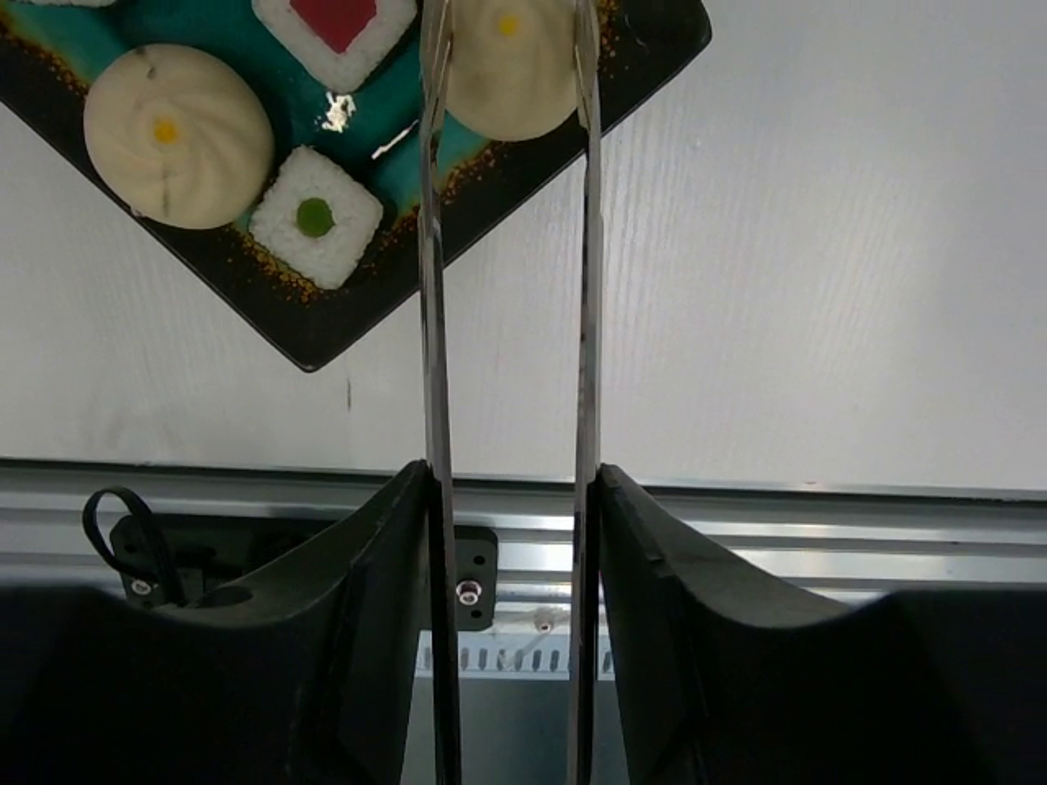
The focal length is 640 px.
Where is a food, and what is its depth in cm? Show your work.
Pixel: (175, 130)
Opposite edges: (118, 197), (237, 77)
Size in pixels = √((237 - 118)² + (197 - 77)²) = 169 px
Real size ≈ 5.7 cm
Depth = focal length · real size / size in pixels = 640 · 5.7 / 169 = 21.6 cm
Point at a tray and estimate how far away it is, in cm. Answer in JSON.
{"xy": [56, 48], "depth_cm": 21.7}
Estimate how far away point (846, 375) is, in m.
0.309
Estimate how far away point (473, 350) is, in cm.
29.5
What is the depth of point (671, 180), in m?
0.263
